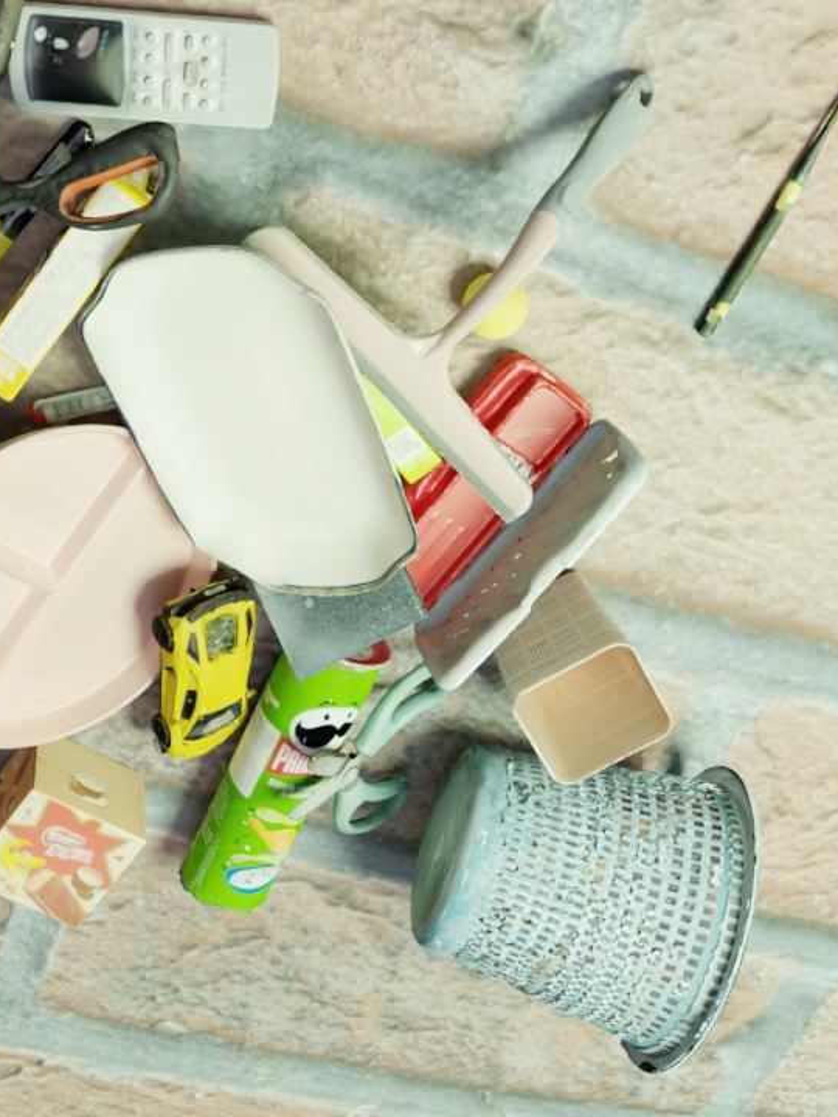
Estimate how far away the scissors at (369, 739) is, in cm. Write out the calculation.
Edges: (421, 664), (351, 834)
Actual size across the view ≈ 13.1 cm
Size in the image = √((421 - 351)² + (834 - 664)²) = 184 px
Focal length ≈ 1420 px
Depth = focal length × actual size / size in the image = 1420 × 13.1 / 184 = 101.1 cm
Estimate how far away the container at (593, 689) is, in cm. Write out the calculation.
Edges: (549, 585), (638, 752)
Actual size across the view ≈ 13.1 cm
Size in the image = √((638 - 549)² + (752 - 585)²) = 189 px
Depth = focal length × actual size / size in the image = 1420 × 13.1 / 189 = 98.4 cm
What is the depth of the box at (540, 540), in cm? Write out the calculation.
Edges: (625, 436), (423, 664)
Actual size across the view ≈ 19.8 cm
Size in the image = √((625 - 423)² + (664 - 436)²) = 305 px
Depth = focal length × actual size / size in the image = 1420 × 19.8 / 305 = 92.2 cm
